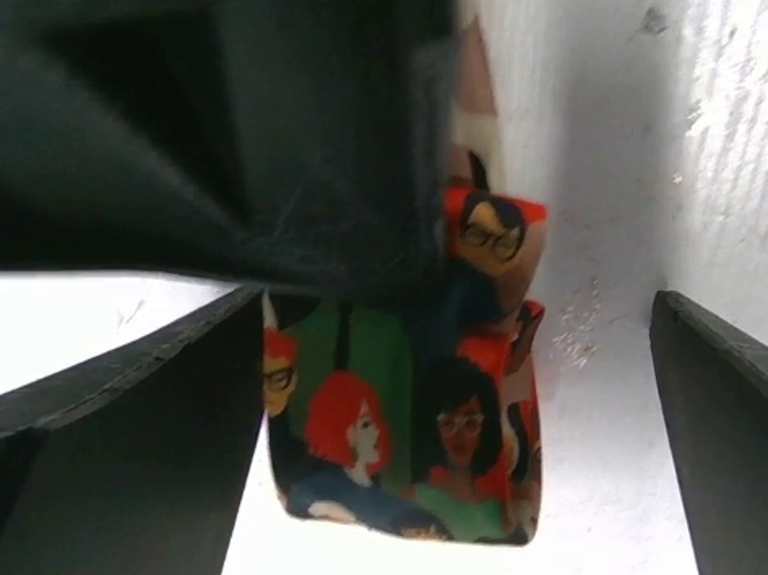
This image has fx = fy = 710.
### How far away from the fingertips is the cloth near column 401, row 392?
About 4.3 centimeters.

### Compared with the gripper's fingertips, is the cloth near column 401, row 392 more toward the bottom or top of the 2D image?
Bottom.

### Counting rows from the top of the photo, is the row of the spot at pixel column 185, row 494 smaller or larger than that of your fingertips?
Larger.

